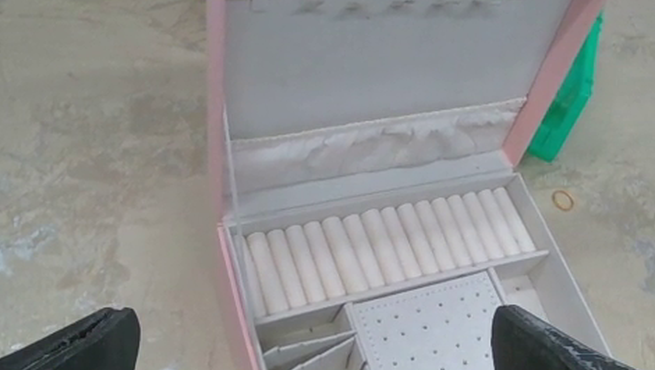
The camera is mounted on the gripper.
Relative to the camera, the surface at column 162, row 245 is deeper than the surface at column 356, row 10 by 133 millimetres.
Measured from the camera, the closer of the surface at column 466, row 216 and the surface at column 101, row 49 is the surface at column 466, row 216.
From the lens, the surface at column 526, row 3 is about 350 millimetres away.
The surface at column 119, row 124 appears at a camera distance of 493 millimetres.
